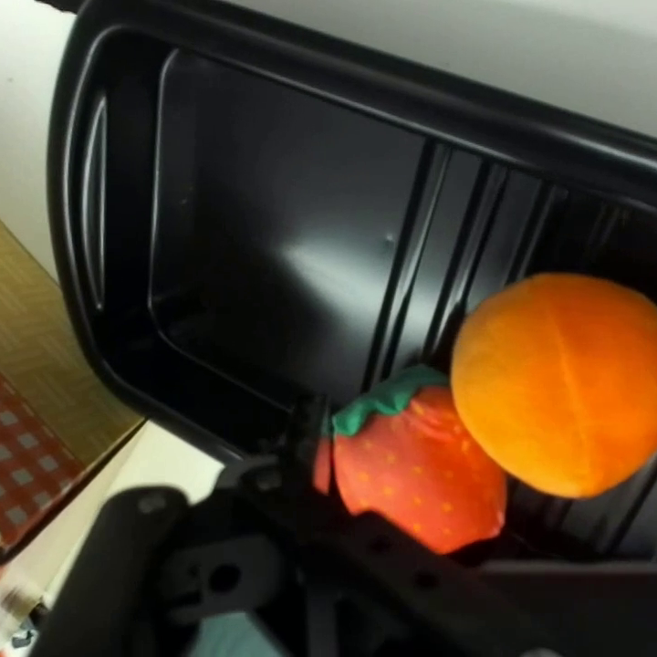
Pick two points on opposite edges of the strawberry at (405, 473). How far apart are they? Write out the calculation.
Real size ≈ 4.9 cm
Opposite edges: (360, 397), (453, 551)
Apparent size = √((453 − 360)² + (551 − 397)²) = 180 px
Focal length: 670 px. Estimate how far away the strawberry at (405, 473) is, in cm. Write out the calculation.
Distance = focal length × real size ÷ apparent size = 670 × 4.9 ÷ 180 = 18.2 cm
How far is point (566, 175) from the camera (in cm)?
14.1
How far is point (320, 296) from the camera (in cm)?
22.9
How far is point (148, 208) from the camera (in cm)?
24.9
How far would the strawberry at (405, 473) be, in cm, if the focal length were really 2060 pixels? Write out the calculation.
Distance = focal length × real size ÷ apparent size = 2060 × 4.9 ÷ 180 = 56.1 cm
